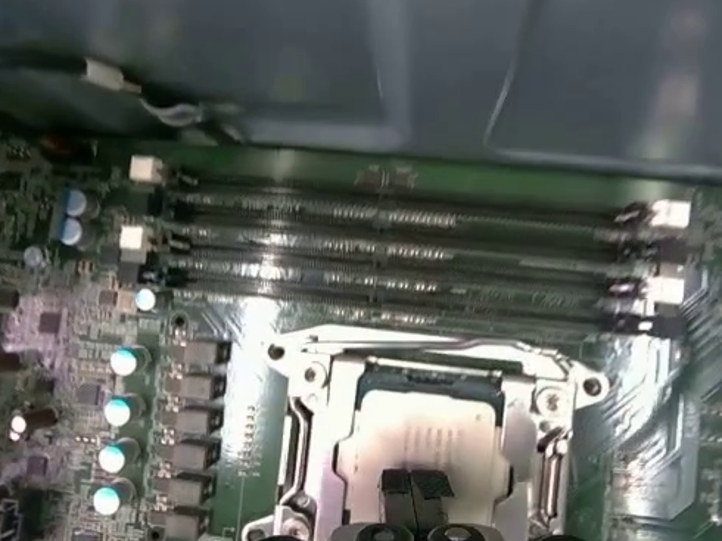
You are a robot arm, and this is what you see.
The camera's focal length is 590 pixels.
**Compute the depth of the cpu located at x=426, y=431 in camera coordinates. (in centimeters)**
16.8cm.

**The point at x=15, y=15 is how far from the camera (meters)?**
0.120m.

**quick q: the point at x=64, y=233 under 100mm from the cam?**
No.

